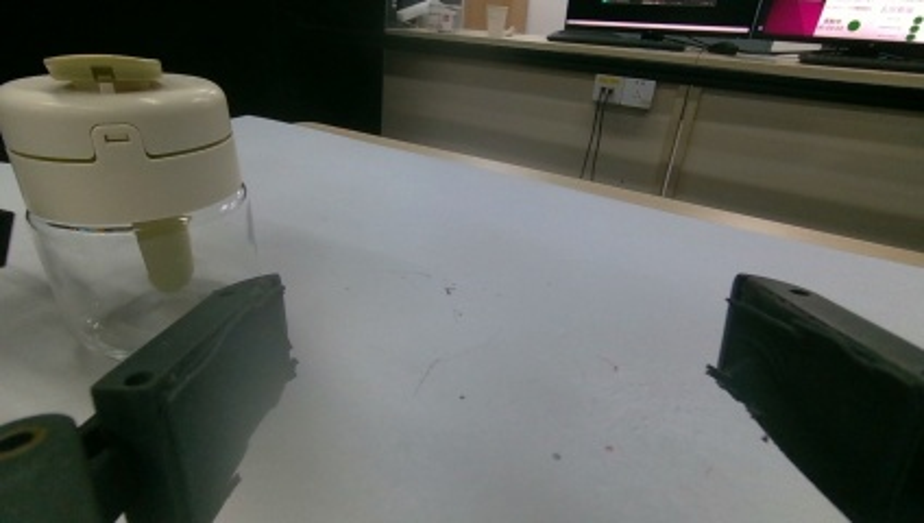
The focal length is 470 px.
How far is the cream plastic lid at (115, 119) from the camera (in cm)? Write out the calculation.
Actual span ≈ 5.9 cm
Endpoints: (107, 55), (129, 221)
Span in pixels = sqrt((129 - 107)^2 + (221 - 55)^2) = 167 px
Depth = focal length * actual span / span in pixels = 470 * 5.9 / 167 = 16.6 cm
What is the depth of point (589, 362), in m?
0.232
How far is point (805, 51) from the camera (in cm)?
136.7
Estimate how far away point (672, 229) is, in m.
0.384
